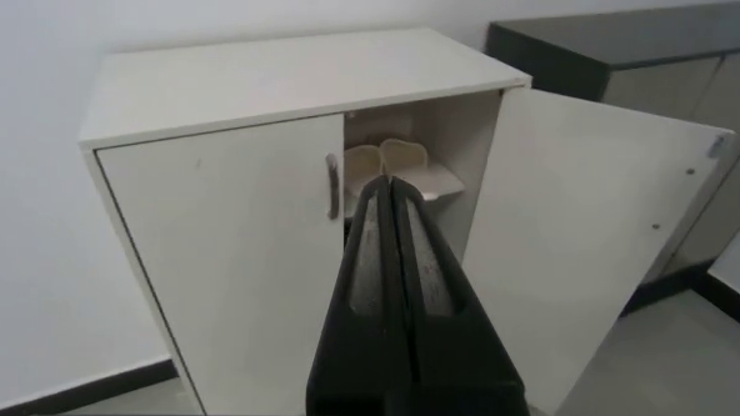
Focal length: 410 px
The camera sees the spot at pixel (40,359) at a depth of 0.709 m.
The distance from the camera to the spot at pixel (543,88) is 0.615 m.
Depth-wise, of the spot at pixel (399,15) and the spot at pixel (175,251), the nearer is the spot at pixel (175,251).
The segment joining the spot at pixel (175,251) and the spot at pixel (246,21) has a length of 0.326 m.
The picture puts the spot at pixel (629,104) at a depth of 0.561 m.
